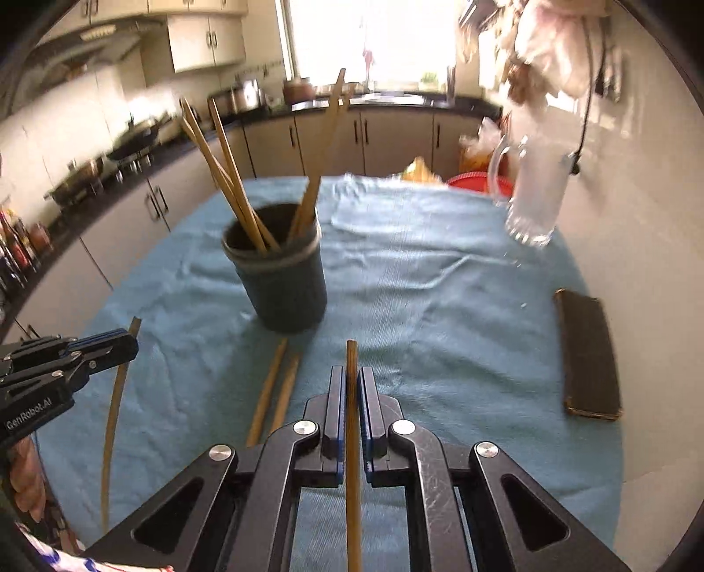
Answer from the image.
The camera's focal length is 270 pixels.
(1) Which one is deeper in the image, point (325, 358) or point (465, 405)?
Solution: point (325, 358)
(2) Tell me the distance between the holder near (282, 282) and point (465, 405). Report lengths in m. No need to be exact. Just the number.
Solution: 0.18
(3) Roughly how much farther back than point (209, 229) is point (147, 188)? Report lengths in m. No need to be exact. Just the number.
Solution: 0.41
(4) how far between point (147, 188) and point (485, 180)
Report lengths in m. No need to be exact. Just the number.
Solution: 1.30
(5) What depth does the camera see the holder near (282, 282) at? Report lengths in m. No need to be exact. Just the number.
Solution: 0.21
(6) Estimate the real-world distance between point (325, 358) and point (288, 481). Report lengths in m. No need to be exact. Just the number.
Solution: 0.18
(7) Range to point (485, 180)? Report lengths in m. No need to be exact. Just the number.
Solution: 0.74
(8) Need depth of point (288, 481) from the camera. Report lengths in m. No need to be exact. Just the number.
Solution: 0.06
